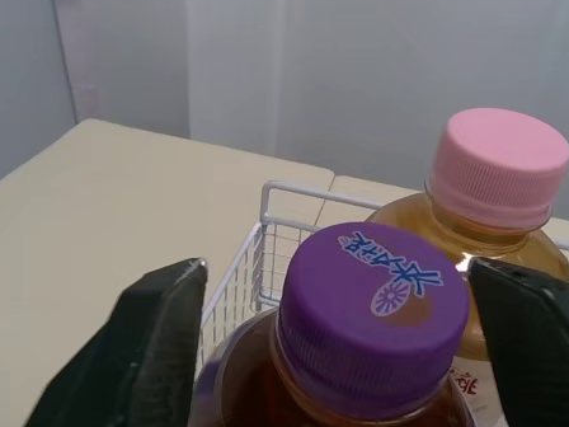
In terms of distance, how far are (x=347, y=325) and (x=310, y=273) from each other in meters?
0.011

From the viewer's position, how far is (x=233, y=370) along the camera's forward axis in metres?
0.098

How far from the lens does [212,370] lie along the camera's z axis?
0.105 metres

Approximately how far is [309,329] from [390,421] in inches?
0.88

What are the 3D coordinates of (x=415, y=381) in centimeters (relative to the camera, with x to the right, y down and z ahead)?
(1.9, 2.4, 7.1)

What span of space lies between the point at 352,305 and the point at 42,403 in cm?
4.2

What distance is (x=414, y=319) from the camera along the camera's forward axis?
71mm

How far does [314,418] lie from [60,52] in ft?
3.420

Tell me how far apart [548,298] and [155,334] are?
2.27 inches

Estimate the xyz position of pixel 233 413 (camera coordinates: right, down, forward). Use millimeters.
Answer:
(-9, 37, 91)

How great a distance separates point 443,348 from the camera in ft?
0.228

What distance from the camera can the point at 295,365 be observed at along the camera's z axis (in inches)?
3.02

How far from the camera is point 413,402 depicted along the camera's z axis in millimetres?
75

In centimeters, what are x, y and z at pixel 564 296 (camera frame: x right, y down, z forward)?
(4.3, 1.3, 7.4)

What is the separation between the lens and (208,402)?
0.321 ft

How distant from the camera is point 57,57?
95.9 cm

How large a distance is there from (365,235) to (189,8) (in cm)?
80.6

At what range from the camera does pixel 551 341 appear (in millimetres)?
69
